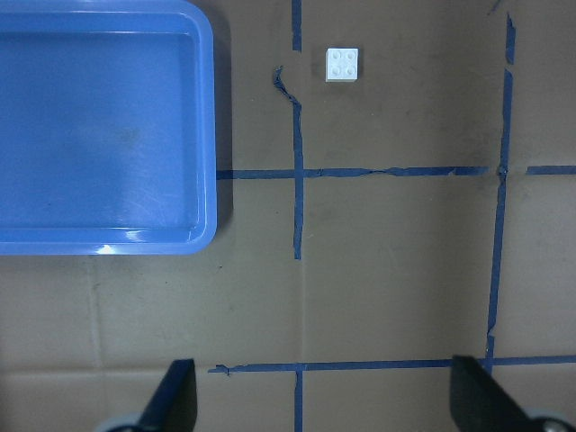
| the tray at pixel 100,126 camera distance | 467 mm |
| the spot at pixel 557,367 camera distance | 530 mm |
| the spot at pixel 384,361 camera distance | 523 mm |
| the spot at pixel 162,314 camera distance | 506 mm |
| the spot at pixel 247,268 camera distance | 499 mm |
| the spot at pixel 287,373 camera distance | 522 mm |
